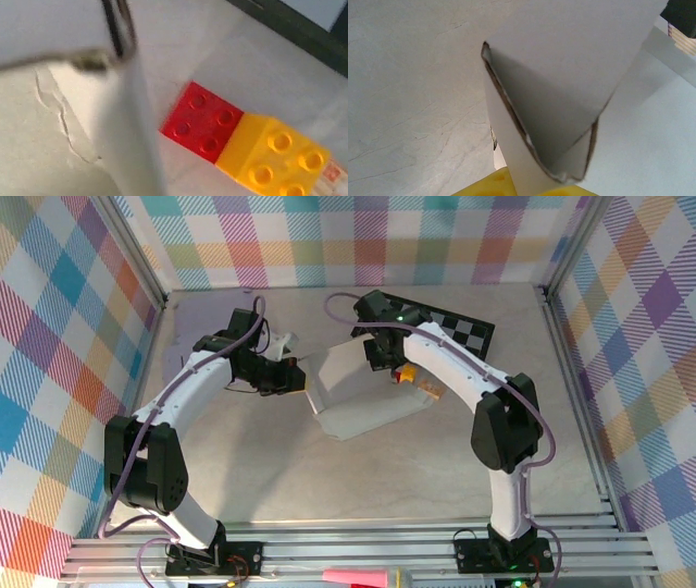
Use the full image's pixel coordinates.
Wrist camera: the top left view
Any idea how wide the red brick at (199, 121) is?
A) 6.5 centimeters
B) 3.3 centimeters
B) 3.3 centimeters
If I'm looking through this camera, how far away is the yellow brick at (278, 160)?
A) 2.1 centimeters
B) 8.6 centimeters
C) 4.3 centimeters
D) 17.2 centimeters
D) 17.2 centimeters
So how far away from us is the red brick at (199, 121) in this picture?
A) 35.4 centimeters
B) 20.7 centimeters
B) 20.7 centimeters
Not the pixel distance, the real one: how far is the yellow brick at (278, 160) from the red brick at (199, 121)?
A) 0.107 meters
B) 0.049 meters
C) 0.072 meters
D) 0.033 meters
B) 0.049 meters
